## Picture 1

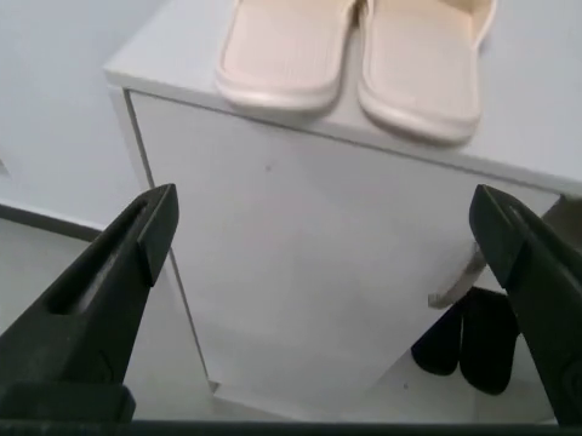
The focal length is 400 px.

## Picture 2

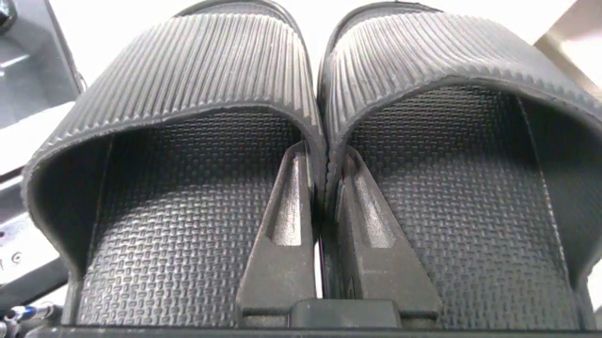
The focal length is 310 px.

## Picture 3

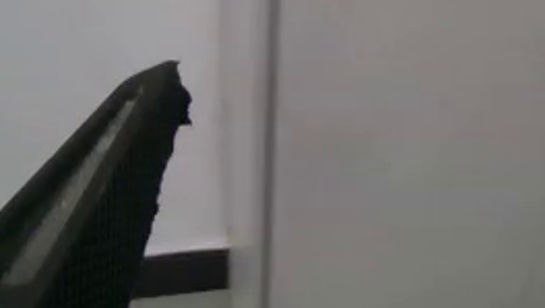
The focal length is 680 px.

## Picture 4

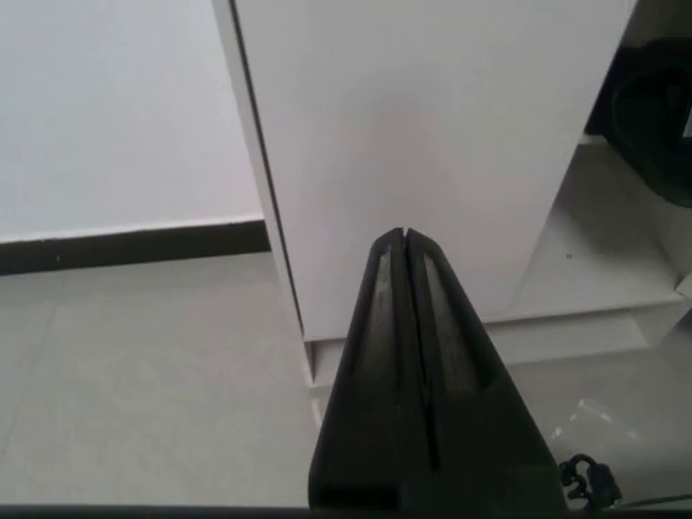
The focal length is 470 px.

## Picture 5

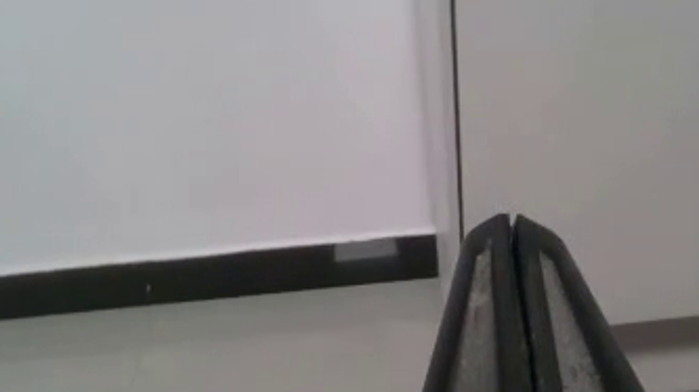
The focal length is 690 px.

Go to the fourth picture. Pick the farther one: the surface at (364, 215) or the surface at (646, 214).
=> surface at (646, 214)
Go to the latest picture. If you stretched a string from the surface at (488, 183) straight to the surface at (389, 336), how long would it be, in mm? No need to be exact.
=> 304
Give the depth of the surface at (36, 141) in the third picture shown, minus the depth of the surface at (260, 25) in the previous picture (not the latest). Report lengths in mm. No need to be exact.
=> 393
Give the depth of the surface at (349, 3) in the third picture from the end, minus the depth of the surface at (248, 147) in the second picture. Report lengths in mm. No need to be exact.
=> 183
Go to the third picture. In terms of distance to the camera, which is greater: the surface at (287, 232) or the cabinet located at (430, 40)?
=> surface at (287, 232)
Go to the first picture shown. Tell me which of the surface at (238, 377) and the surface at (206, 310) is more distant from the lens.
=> surface at (238, 377)
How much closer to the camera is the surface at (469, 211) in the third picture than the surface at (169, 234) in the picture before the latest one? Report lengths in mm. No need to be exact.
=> 174
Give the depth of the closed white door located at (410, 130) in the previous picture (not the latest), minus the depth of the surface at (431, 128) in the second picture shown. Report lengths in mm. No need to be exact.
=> 123
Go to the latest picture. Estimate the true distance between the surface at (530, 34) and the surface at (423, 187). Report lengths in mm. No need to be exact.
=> 334
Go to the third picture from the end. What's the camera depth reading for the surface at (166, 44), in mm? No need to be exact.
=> 594
